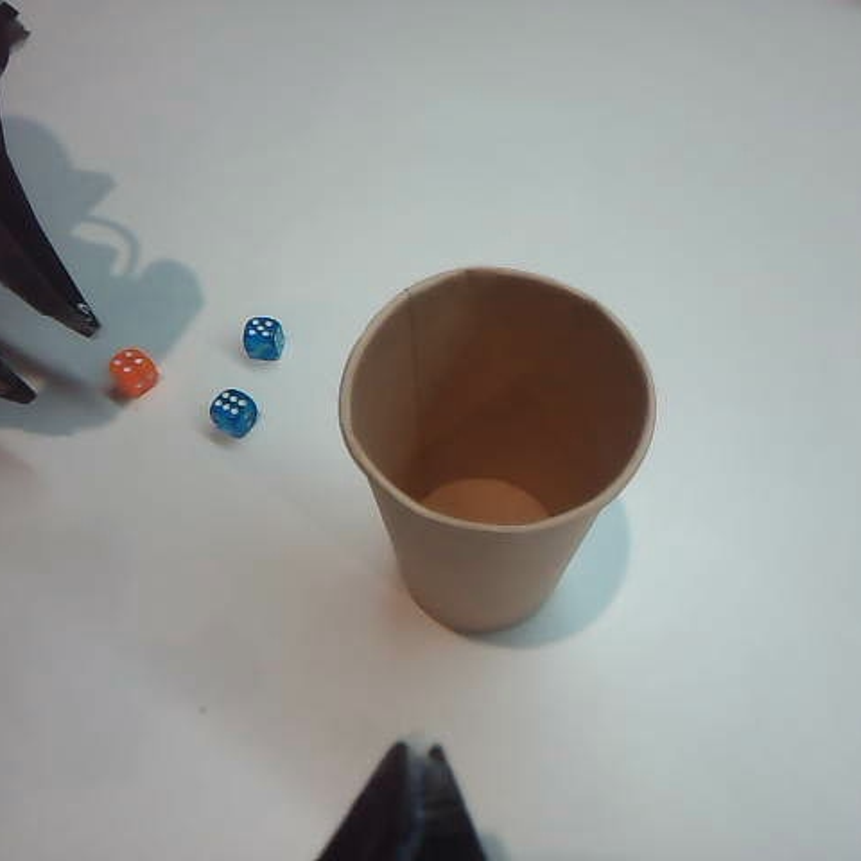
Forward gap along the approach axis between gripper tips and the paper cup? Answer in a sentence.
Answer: The remaining forward travel before the fingers are even with the paper cup is 16.6 cm.
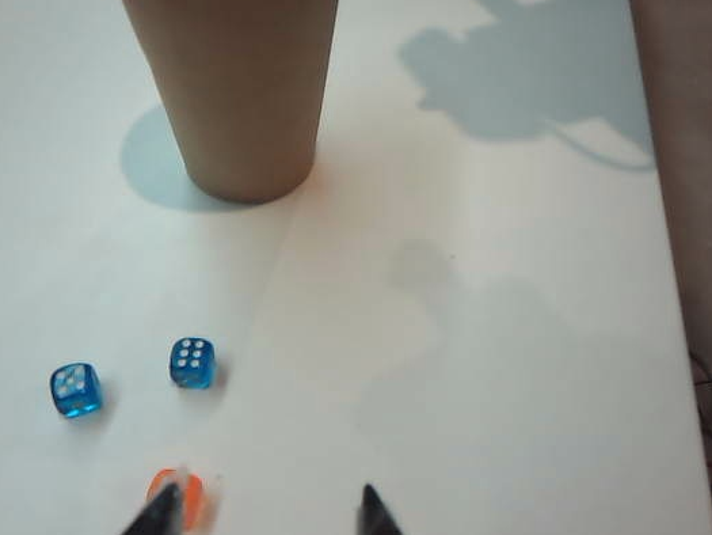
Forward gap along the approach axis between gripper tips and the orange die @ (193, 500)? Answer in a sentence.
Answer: The remaining forward travel before the fingers are even with the orange die @ (193, 500) is 4.7 cm.
